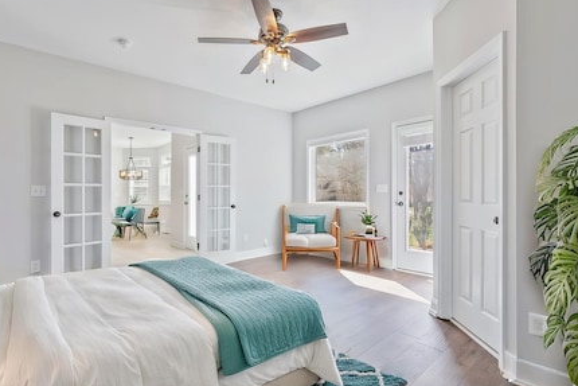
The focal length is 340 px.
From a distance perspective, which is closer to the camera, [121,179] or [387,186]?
[387,186]

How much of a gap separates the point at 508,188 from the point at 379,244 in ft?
10.1

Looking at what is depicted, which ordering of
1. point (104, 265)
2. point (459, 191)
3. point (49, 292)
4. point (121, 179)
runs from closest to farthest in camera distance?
1. point (49, 292)
2. point (459, 191)
3. point (104, 265)
4. point (121, 179)

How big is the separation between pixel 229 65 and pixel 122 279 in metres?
2.82

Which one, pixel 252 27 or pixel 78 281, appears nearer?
pixel 78 281

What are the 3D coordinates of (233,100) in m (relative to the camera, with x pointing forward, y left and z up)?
(5.42, 0.94, 1.50)

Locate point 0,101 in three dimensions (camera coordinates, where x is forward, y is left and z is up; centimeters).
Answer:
(321, 295, 93)

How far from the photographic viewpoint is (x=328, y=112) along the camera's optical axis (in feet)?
19.3

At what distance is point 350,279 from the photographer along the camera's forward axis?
4.42 metres

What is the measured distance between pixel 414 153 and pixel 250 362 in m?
4.08

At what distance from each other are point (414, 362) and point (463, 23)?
2525mm

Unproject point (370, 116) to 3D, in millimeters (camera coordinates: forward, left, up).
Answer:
(5295, -1211, 1176)

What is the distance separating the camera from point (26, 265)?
3.37 meters

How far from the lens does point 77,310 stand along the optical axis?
162cm

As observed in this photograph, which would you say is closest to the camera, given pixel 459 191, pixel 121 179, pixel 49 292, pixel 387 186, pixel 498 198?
pixel 49 292

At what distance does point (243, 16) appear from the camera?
2912mm

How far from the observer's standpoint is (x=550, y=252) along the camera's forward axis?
196 cm

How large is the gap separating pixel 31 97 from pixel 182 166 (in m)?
3.17

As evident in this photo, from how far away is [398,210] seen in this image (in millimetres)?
4967

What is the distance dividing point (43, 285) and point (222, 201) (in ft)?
11.3

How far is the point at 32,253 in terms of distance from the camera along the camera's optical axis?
11.2 ft

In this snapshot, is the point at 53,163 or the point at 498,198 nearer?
the point at 498,198

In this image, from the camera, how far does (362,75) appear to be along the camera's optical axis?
461 cm
